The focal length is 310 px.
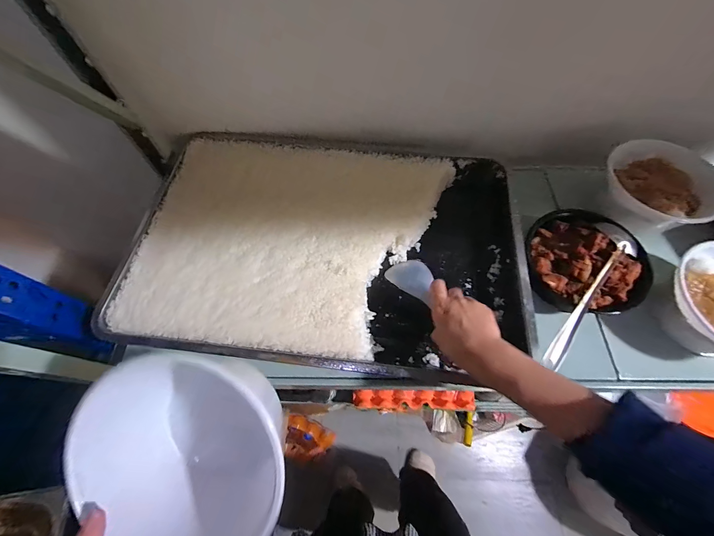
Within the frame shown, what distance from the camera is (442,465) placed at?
4.346ft

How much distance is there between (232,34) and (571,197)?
27.29 inches

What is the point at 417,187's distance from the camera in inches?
20.50

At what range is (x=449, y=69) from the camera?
57.5cm

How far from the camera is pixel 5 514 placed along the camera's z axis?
1.810 ft

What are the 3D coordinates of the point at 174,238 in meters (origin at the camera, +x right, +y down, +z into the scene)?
(-0.288, -0.047, 0.482)

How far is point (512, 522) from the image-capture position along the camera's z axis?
1107mm

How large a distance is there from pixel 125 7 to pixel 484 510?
1.723 m

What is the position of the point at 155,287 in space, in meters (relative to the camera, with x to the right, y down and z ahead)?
(-0.295, 0.028, 0.447)

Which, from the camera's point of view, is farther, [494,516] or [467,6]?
[494,516]

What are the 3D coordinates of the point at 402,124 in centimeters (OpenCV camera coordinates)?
(9.4, -29.5, 62.8)

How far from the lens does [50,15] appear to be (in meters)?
0.366

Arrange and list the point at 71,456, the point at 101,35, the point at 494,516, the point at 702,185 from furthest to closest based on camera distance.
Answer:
the point at 494,516 > the point at 702,185 > the point at 101,35 > the point at 71,456

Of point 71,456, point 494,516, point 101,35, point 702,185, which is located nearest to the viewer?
point 71,456

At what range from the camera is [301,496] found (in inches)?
49.27

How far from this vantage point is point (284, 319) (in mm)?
419

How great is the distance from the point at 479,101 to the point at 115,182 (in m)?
1.125

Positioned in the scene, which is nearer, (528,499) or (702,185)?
(702,185)

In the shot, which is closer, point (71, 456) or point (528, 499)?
point (71, 456)

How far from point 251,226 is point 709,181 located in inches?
29.65

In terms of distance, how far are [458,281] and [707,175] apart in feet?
1.488

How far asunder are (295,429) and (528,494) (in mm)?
932

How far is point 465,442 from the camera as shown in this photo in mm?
1135
